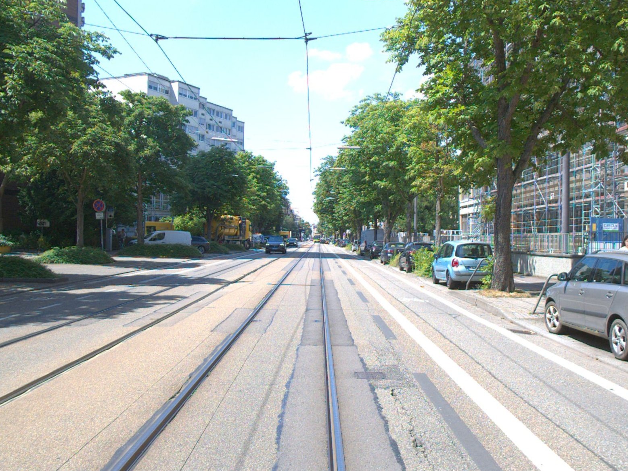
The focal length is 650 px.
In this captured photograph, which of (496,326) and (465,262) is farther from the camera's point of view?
(465,262)

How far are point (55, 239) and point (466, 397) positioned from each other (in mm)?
42499

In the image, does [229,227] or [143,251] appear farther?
[229,227]

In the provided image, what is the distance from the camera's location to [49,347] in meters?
8.92

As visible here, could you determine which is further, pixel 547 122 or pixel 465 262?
pixel 465 262

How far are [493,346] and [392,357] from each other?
7.16 ft

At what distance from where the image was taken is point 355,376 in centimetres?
739

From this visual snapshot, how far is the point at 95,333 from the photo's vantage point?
1034 cm

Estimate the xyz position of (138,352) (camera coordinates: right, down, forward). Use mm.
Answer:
(-2268, 1445, 8497)

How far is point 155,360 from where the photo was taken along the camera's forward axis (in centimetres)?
804

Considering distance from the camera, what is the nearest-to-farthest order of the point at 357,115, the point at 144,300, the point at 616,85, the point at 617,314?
the point at 617,314
the point at 616,85
the point at 144,300
the point at 357,115

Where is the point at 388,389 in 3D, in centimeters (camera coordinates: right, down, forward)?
(77, 152, 673)

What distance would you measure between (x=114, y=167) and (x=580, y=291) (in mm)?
27265

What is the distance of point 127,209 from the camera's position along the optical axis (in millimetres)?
52187

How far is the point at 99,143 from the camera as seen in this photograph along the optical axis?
30.8 meters

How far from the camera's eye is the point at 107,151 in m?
30.5

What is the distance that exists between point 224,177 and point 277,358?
62186 mm

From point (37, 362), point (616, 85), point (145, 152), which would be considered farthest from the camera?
point (145, 152)

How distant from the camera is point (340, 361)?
820 centimetres

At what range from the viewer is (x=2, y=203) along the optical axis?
47888mm

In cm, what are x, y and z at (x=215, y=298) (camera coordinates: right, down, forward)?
(-244, 150, 1629)

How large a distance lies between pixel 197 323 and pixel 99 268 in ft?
68.2

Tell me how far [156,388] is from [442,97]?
15.2 m
